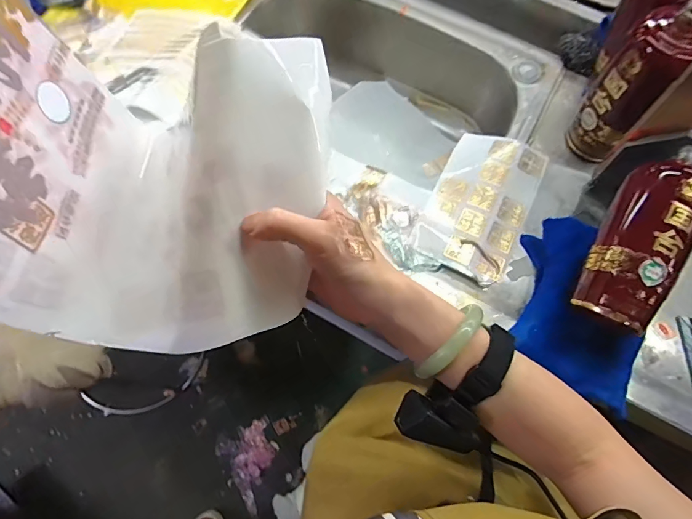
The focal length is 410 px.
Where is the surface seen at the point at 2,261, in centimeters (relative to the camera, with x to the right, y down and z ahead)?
(-21.9, 0.3, 28.0)

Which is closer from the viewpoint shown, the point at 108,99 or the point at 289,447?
the point at 108,99

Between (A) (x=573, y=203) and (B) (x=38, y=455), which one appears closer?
(A) (x=573, y=203)

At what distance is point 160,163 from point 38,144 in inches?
4.18

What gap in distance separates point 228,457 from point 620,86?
1.128m

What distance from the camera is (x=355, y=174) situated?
20.99 inches

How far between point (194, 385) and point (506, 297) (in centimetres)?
94.7

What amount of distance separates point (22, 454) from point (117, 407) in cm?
24.4

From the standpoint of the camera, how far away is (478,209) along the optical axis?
51.1 centimetres

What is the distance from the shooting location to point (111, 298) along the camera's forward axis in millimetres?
363

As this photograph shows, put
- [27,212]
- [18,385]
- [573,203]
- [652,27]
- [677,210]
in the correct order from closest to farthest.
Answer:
[27,212]
[677,210]
[652,27]
[573,203]
[18,385]

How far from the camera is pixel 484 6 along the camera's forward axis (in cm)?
65.0

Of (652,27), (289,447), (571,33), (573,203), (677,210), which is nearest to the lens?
(677,210)

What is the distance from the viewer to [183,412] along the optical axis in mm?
1119

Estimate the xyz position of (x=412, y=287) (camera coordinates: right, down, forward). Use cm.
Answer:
(5.0, 2.1, 29.9)

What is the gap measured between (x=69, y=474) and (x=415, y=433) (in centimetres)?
115.6

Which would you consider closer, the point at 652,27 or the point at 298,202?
the point at 298,202

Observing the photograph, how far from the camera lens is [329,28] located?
71.0cm

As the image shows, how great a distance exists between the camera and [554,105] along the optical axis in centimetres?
57.4

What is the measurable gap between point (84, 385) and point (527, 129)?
0.833m

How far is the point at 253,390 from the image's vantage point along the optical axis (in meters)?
1.120

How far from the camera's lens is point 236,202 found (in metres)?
0.293

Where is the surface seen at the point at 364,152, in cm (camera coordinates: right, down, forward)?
(3.6, -19.5, 77.1)
